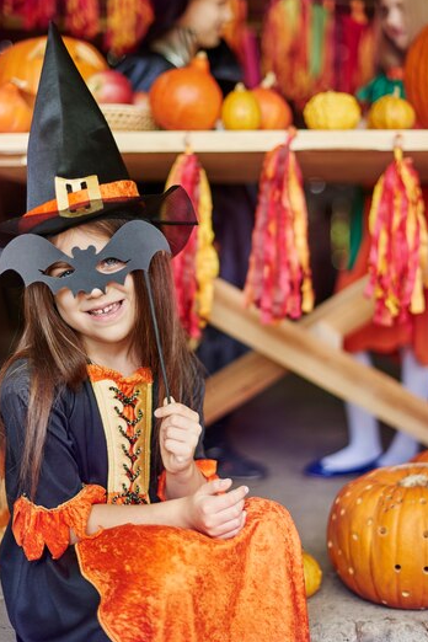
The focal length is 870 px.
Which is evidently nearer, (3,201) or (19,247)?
(19,247)

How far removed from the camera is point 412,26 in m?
3.17

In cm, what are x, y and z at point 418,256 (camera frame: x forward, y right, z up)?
(252, 59, 19)

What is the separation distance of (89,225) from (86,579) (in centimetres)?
68

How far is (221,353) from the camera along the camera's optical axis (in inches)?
136

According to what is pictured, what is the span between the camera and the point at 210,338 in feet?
11.4

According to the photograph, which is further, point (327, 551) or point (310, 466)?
point (310, 466)

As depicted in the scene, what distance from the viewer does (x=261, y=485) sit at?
3.18 m

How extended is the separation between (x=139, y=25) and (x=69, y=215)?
314 cm

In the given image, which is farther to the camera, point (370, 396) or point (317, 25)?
point (317, 25)

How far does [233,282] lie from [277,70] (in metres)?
2.33

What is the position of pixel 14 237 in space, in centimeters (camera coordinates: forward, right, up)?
(173, -39, 16)

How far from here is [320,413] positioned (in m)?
4.39

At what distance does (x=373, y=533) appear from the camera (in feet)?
7.34

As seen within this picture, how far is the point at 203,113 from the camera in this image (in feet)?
8.29

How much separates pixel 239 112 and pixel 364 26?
306 centimetres

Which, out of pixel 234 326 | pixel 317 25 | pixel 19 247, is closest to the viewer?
pixel 19 247

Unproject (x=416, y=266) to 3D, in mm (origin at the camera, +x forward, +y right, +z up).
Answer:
(2512, 585, 158)

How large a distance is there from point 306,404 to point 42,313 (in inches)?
119

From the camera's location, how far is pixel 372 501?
2.29m

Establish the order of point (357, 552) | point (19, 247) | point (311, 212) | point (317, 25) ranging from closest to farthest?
point (19, 247)
point (357, 552)
point (317, 25)
point (311, 212)

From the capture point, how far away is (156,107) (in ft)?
8.43

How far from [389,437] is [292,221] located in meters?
1.60
